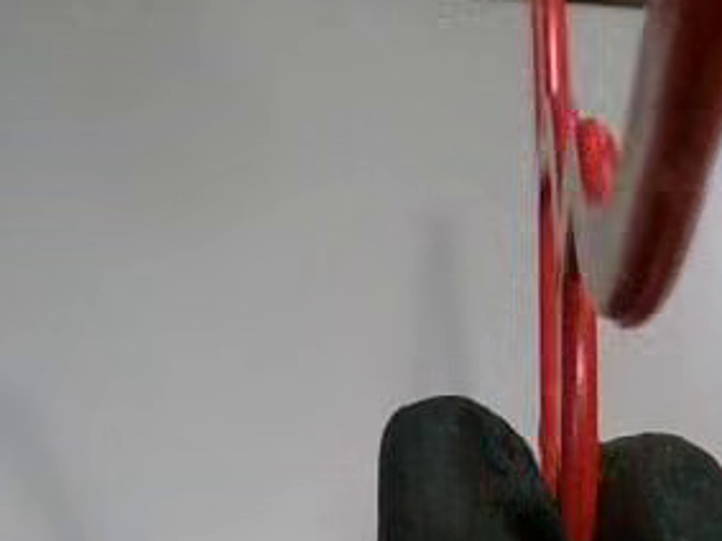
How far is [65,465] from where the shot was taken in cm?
28.0

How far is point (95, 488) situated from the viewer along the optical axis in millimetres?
270

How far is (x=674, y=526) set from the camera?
0.234ft

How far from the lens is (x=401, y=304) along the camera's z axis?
0.351 metres

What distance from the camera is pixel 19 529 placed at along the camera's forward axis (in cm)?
25.8

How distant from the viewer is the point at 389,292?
0.359 metres

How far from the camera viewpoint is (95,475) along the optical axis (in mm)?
276

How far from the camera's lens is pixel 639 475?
0.078 m

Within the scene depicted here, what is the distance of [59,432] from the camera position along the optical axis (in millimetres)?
294
